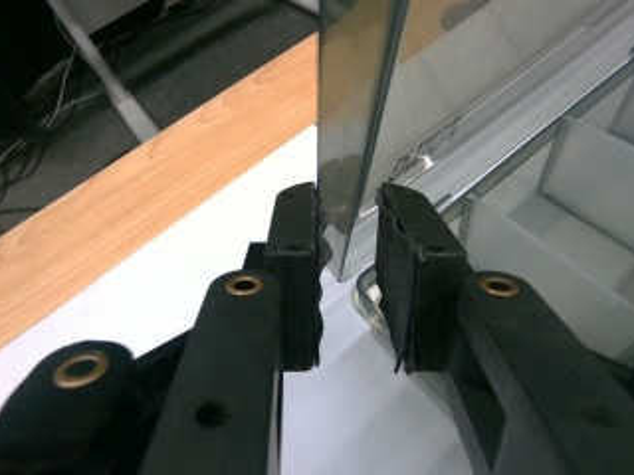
Find the depth of the point at (x=232, y=111).
[A] 13.7cm [B] 19.9cm [C] 41.8cm [D] 28.9cm
Answer: D
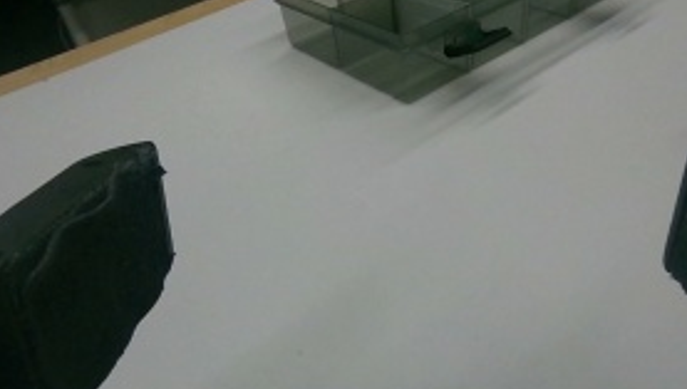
Find the depth of the box seen at (x=447, y=3).
[A] 14.9cm [B] 29.2cm [C] 7.6cm
Answer: B
